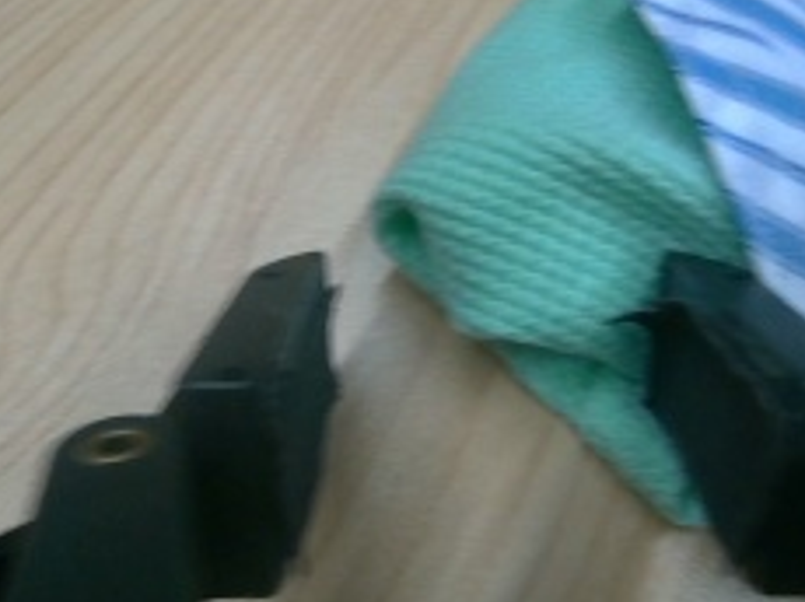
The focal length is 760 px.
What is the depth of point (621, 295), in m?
0.092
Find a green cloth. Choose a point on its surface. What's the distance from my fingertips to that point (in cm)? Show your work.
Where the fingertips would meet: pixel (509, 342), depth ~ 11.2 cm
Green cloth: pixel (540, 243), depth ~ 10.2 cm
Ahead = object depth - fingertip depth = 10.2 - 11.2 = -1.0 cm
Right of the fingertips ~ 0.3 cm
Down from the fingertips ~ -1.4 cm
Total distance = sqrt(ahead**2 + right**2 + down**2) = sqrt((-1.0)**2 + 0.3**2 + (-1.4)**2) = 1.7 cm
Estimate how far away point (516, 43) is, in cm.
10.2
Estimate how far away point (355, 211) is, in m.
0.124
